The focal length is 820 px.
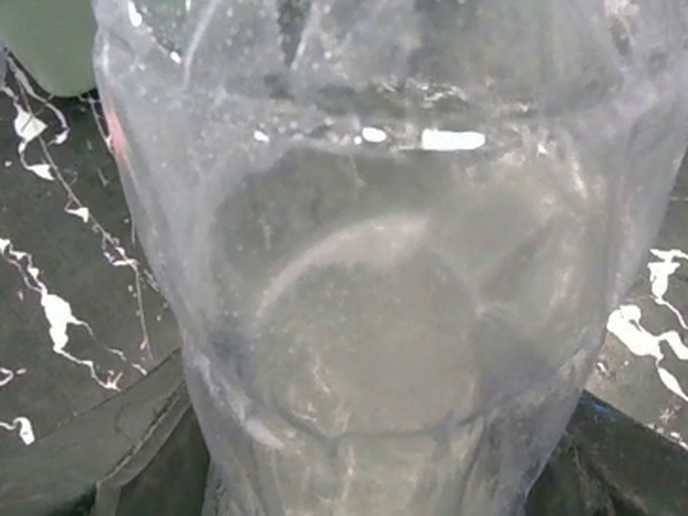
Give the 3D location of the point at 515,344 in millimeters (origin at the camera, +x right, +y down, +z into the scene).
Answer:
(17, 9, 82)

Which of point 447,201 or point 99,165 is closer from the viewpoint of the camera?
point 447,201

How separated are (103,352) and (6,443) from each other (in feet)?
0.174

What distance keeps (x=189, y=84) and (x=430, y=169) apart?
2.4 centimetres

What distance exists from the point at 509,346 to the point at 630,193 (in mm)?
20

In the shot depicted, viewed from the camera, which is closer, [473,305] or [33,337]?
[473,305]

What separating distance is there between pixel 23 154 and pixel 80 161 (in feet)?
0.100

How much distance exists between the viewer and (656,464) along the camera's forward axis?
81 mm

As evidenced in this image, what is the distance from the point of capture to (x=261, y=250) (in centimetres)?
7.8

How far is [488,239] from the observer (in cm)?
7.7

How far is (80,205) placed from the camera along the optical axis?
395 millimetres

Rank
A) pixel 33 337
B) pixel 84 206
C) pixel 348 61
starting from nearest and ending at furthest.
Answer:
1. pixel 348 61
2. pixel 33 337
3. pixel 84 206

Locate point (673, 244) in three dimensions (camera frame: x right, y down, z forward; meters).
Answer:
(0.149, -0.006, 0.362)

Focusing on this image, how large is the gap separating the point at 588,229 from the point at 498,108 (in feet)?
0.053

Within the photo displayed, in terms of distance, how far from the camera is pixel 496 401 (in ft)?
0.274

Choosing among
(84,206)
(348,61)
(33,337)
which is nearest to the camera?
(348,61)

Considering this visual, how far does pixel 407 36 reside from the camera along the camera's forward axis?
0.239 ft

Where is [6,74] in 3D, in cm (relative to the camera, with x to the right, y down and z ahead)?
(-17.6, -9.6, 43.2)

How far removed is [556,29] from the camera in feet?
0.244

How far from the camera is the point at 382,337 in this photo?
0.079 meters

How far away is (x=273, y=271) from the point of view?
7.8cm

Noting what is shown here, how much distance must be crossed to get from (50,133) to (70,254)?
72mm

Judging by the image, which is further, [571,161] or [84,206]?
[84,206]
